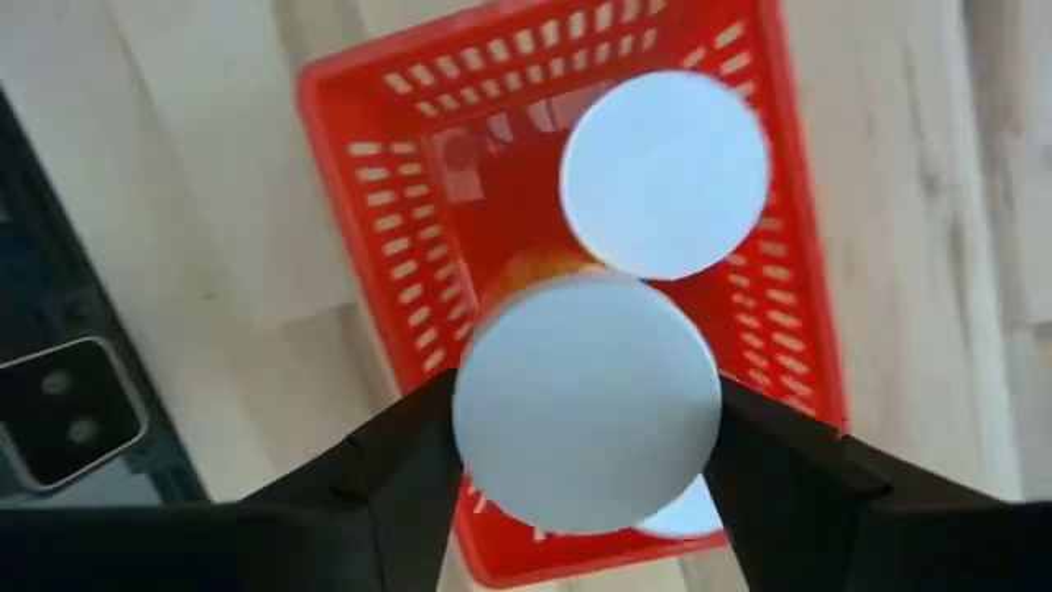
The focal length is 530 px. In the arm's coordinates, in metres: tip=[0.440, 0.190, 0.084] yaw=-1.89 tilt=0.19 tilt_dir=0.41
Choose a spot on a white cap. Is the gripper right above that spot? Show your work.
White cap: at (587, 403)
Where the gripper would land: (584, 388)
Gap right in the picture ~ 0.001 m
Gap up in the picture ~ 0.007 m, after correcting for the viewing angle (in raw pixels, the point is below the landing spot)
Picture right, in the arm's axes = (cos(yaw), sin(yaw)) = (cos(-1.89), sin(-1.89)) = (-0.314, -0.949)
Picture up, in the arm's axes = (-sin(yaw), cos(yaw)) = (0.949, -0.314)
Move = gap right * picture right + gap up * picture up = 0.001 * (-0.314, -0.949) + 0.007 * (0.949, -0.314) = (0.006, -0.003) m
New position = tip + move = (0.440, 0.190) + (0.006, -0.003) = (0.446, 0.187) m
Distance to move = sqrt(0.006**2 + (-0.003)**2) = 0.007 m
Lined up (within 0.02 m)? 0.007 < 0.02, so yes
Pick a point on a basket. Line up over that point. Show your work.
Basket: at (364, 214)
Where the gripper would land: (584, 388)
Gap right in the picture ~ -0.057 m
Gap up in the picture ~ 0.033 m
Picture right, in the arm's axes = (cos(yaw), sin(yaw)) = (cos(-1.89), sin(-1.89)) = (-0.314, -0.949)
Picture up, in the arm's axes = (-sin(yaw), cos(yaw)) = (0.949, -0.314)
Move = gap right * picture right + gap up * picture up = -0.057 * (-0.314, -0.949) + 0.033 * (0.949, -0.314) = (0.049, 0.044) m
New position = tip + move = (0.440, 0.190) + (0.049, 0.044) = (0.489, 0.234) m
Distance to move = sqrt(0.049**2 + 0.044**2) = 0.066 m
Already lined up (within 0.02 m)? 0.066 >= 0.02, so no
